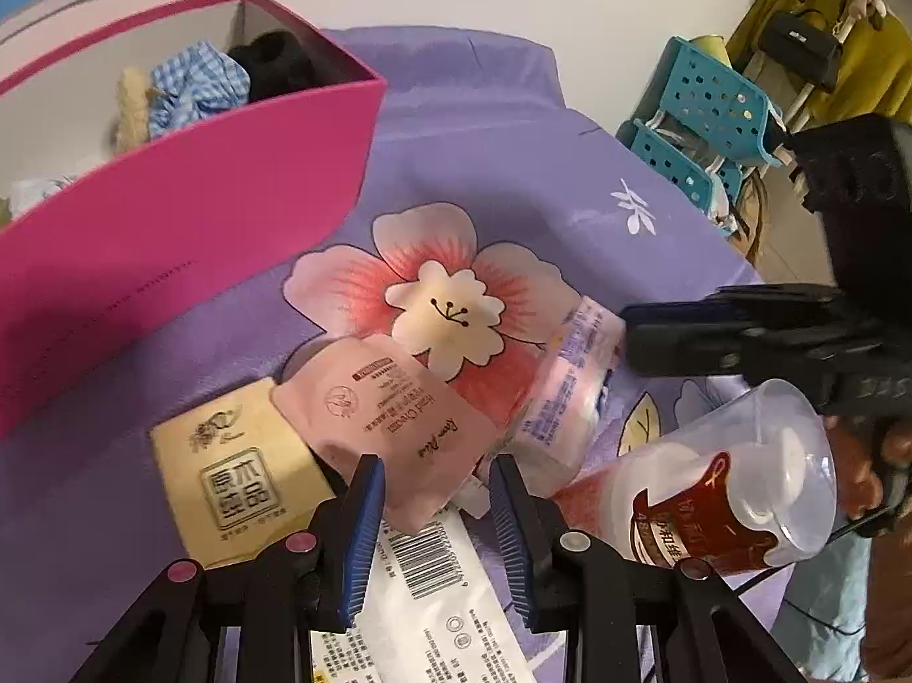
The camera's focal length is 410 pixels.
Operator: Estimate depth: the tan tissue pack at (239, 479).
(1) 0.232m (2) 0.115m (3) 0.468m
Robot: (2) 0.115m
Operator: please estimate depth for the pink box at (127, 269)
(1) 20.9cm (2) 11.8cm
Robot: (2) 11.8cm
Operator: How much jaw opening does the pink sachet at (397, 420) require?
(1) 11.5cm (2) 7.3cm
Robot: (2) 7.3cm
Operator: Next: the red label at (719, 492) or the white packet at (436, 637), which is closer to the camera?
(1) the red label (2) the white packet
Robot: (1) the red label
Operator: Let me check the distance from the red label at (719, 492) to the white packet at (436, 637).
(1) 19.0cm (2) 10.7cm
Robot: (2) 10.7cm
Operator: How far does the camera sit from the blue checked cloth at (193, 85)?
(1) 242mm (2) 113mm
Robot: (2) 113mm
